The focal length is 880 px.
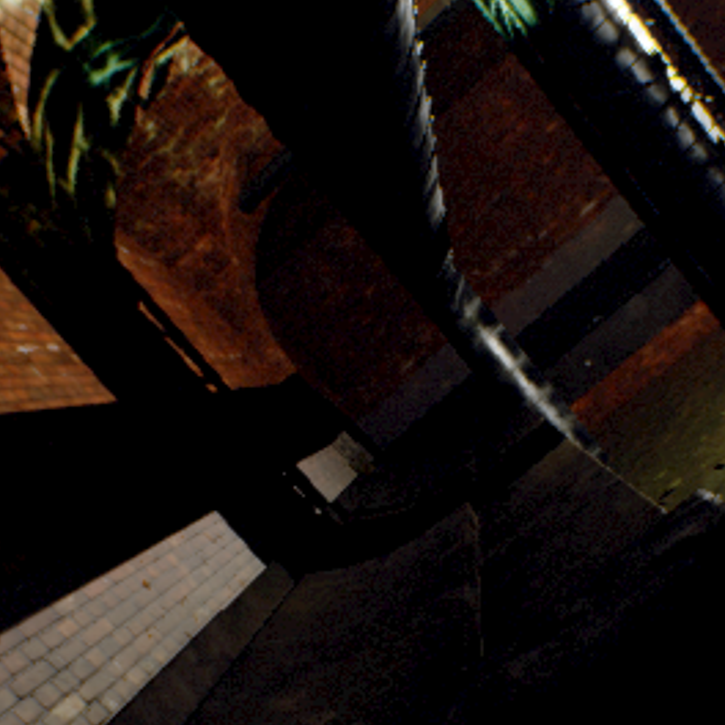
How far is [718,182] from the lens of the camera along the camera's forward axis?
6399 mm

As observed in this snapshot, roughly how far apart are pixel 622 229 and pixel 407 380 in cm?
467

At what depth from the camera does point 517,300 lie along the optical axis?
1653 cm

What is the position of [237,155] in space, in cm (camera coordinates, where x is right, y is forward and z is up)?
(-147, 1154, 234)

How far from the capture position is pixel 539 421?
851cm

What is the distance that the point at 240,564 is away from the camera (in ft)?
19.9

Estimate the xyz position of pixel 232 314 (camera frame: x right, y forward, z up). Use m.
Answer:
(-1.67, 12.01, 0.50)

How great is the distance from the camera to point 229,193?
11695mm

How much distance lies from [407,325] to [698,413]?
5.53 metres

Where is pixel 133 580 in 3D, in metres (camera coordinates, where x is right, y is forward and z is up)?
(-1.23, 4.67, -1.20)

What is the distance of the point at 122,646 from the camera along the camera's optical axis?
161 inches

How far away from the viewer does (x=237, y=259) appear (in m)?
12.2

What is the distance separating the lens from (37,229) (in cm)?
693

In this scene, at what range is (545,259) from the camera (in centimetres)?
1649

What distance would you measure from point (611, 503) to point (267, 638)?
7.10 ft
